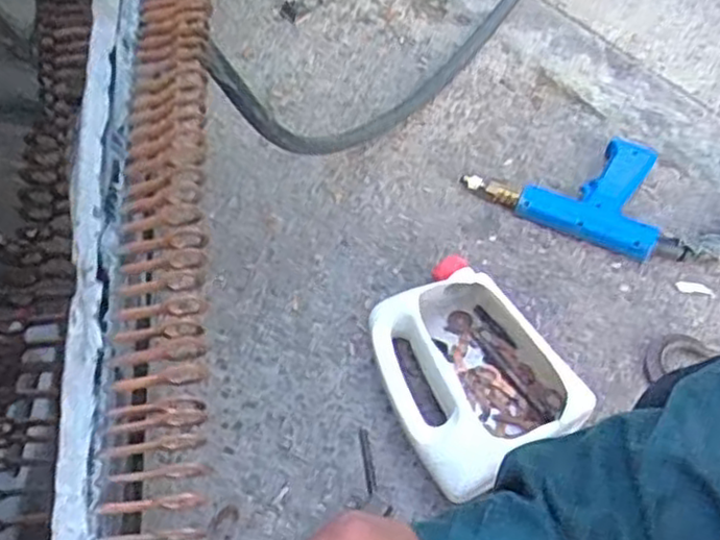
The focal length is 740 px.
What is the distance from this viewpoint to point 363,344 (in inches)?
34.32

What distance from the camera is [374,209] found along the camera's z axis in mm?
969

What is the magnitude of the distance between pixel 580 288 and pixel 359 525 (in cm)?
59.8

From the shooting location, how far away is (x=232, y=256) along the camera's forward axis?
0.946 meters

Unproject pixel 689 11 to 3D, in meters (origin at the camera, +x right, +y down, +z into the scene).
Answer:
(0.487, -0.382, 1.090)

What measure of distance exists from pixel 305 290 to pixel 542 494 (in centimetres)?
56.3

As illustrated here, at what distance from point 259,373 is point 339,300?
0.132m

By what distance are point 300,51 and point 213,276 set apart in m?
0.402

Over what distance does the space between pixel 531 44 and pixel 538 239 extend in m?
0.345

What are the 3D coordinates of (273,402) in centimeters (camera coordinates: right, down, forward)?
(-9.9, 15.3, 84.6)

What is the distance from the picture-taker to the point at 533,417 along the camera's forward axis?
2.642 feet

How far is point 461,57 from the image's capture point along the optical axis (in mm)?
1095

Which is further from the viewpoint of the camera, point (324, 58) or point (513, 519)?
point (324, 58)

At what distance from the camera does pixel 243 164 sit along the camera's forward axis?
1016 millimetres

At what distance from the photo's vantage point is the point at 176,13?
540 mm

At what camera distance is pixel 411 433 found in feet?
2.521

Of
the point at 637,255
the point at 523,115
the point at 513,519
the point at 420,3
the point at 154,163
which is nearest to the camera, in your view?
the point at 513,519

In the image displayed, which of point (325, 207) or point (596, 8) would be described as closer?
point (325, 207)

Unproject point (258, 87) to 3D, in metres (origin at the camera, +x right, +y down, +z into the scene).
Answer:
(-0.152, -0.273, 1.098)

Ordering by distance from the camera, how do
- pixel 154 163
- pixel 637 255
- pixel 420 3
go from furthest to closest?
pixel 420 3
pixel 637 255
pixel 154 163

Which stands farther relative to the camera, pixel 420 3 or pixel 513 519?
pixel 420 3

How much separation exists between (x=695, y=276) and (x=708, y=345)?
3.60 inches

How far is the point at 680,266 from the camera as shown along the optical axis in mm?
900
